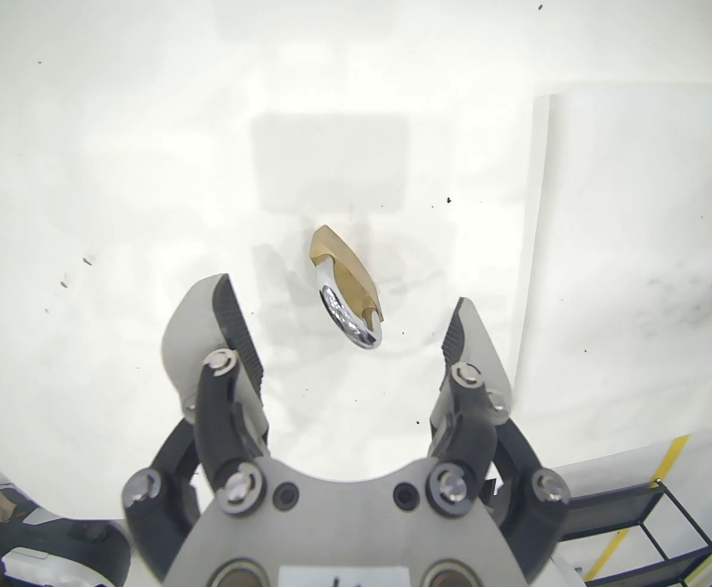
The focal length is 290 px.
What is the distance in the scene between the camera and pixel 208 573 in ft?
0.150

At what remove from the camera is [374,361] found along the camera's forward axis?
0.183 meters

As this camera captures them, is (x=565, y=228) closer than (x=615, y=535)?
Yes

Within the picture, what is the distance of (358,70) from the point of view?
11.4cm

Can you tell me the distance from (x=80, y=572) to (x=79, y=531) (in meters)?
0.195

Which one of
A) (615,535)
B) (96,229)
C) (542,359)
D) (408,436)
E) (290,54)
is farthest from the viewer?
(615,535)

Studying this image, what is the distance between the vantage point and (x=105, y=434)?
20.8 centimetres

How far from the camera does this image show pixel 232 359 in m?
0.089

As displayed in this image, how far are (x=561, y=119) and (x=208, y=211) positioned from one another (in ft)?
0.548

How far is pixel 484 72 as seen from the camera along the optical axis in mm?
115

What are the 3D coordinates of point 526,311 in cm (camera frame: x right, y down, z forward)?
(10.1, 1.1, 16.8)

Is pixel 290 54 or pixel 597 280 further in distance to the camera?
pixel 597 280

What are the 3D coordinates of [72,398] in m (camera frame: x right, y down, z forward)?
(-0.204, 0.076, 0.190)

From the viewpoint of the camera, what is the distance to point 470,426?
78 millimetres

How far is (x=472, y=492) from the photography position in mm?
61

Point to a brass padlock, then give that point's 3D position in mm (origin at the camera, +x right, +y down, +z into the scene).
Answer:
(345,280), at (-4, -5, 121)

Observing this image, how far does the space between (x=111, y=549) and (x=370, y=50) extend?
2.368m

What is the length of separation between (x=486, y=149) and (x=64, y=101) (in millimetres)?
187
